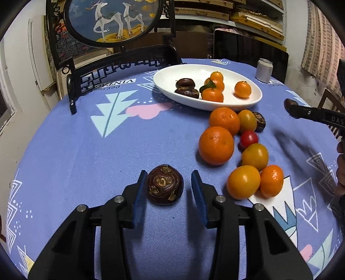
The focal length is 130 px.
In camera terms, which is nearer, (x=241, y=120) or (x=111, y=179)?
(x=111, y=179)

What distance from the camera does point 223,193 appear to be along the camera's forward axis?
13.1 centimetres

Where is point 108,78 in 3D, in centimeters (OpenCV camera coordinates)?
(-19.5, -19.5, 34.9)

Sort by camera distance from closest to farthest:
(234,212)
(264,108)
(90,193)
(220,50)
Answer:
1. (234,212)
2. (90,193)
3. (264,108)
4. (220,50)

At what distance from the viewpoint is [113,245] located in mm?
40

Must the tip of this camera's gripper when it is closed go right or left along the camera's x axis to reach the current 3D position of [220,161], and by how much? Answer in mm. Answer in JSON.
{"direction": "right", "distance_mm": 55}

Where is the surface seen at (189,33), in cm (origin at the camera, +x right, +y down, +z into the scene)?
(15.8, -89.8, 83.5)

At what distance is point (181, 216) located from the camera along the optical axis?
0.383ft

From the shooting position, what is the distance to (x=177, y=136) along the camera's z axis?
19.2cm

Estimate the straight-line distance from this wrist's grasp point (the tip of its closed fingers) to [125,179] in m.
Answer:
0.057

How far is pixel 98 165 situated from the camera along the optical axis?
6.27 inches

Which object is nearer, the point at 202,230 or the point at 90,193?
the point at 202,230

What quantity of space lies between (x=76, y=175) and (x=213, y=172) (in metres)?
0.182

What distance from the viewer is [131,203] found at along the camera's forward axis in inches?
2.83

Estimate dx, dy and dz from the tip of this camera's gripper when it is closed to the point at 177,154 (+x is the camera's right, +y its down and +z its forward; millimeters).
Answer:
(9, -17, 40)

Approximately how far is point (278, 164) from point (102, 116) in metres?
0.322

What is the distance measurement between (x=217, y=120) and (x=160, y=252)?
0.544 feet

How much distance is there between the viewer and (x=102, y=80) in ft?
1.119

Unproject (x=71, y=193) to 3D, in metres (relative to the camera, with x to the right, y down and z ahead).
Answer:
(-0.129, 0.069, 0.126)

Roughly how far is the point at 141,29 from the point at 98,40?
0.138 meters

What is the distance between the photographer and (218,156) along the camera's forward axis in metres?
0.134

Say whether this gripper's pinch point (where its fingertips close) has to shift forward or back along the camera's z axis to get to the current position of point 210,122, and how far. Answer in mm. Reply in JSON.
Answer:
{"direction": "forward", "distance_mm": 42}

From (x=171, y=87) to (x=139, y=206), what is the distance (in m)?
0.271

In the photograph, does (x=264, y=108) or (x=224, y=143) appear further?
(x=264, y=108)

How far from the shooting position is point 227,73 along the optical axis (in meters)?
0.335

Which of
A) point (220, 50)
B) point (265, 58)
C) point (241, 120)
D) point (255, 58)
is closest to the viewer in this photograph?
point (241, 120)

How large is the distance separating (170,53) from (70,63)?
1.094 feet
